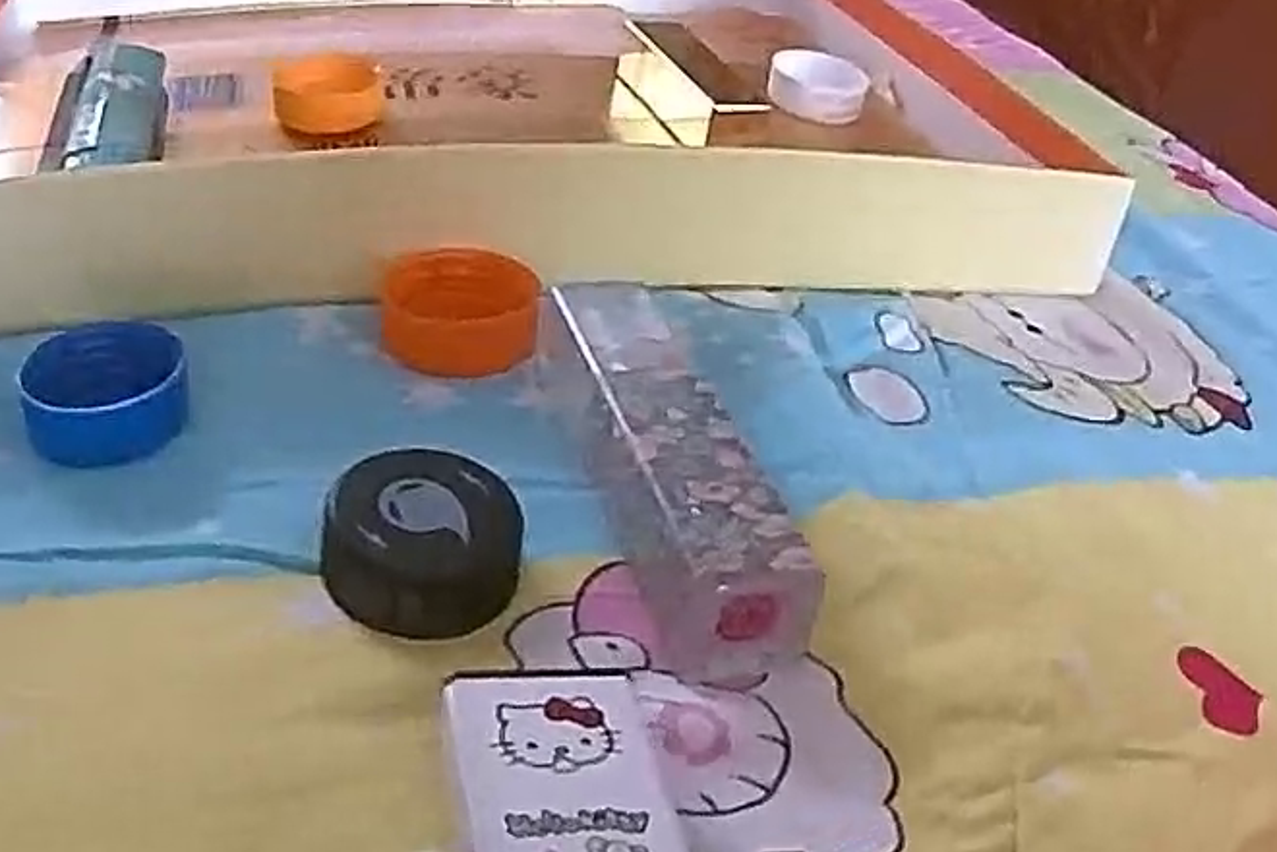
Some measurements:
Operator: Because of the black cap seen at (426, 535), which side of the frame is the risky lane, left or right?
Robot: left
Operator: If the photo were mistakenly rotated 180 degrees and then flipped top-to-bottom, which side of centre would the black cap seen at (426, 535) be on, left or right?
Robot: right
